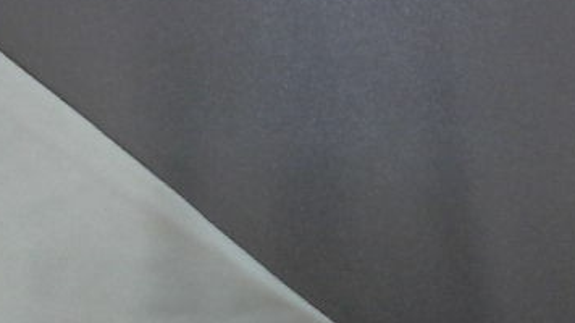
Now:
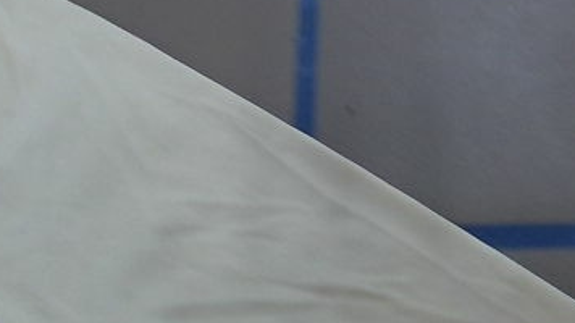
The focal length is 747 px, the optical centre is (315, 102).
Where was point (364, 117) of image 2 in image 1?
out of view
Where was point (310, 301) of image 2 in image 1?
out of view
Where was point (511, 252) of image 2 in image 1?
out of view
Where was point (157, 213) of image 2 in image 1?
out of view
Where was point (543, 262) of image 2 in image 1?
out of view
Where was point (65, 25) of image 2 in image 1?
out of view
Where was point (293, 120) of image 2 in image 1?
out of view
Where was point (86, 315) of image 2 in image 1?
out of view
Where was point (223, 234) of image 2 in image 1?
out of view
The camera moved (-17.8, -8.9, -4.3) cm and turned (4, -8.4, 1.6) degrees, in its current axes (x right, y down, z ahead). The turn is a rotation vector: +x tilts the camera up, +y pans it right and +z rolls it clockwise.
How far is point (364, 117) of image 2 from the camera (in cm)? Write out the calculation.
In image 1: out of view, so can't triangulate
Estimated depth ≈ 32.4 cm
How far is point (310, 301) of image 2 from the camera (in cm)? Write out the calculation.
In image 1: out of view, so can't triangulate
Estimated depth ≈ 29.1 cm
